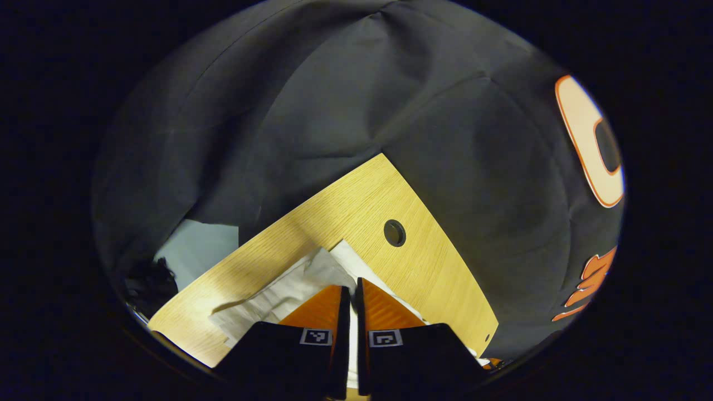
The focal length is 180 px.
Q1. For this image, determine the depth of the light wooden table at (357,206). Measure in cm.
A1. about 32.2 centimetres

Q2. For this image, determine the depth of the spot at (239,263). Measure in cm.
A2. about 17.6 centimetres

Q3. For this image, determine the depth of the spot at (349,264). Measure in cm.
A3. about 26.0 centimetres

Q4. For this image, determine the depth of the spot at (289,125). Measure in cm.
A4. about 29.2 centimetres

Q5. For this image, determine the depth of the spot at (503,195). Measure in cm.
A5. about 27.0 centimetres

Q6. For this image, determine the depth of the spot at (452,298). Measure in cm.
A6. about 36.4 centimetres

